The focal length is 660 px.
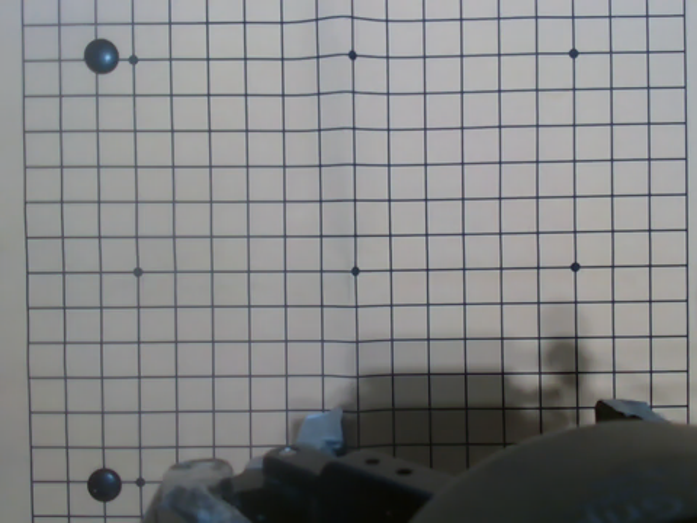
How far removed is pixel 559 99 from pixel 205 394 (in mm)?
296

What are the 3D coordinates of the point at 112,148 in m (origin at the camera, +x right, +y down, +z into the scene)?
(-0.151, -0.072, 0.424)

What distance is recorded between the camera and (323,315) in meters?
0.424

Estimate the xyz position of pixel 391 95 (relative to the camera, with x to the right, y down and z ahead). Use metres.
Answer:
(0.027, -0.106, 0.421)

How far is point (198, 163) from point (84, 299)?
114 millimetres

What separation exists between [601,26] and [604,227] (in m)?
0.127

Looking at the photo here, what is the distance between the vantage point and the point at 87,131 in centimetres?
42.4

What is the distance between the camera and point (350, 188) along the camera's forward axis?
422 millimetres

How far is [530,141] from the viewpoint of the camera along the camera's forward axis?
42.1 centimetres

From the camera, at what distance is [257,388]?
1.397ft

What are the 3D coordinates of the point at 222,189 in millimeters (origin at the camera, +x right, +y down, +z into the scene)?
(-81, -46, 423)

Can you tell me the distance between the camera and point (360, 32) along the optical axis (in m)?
0.420

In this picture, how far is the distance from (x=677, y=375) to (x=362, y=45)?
0.292 metres

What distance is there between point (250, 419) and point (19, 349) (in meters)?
0.155

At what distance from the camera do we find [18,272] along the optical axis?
16.78 inches

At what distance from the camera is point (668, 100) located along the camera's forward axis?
419mm

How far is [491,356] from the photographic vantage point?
16.68 inches

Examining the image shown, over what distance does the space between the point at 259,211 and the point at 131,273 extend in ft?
0.301
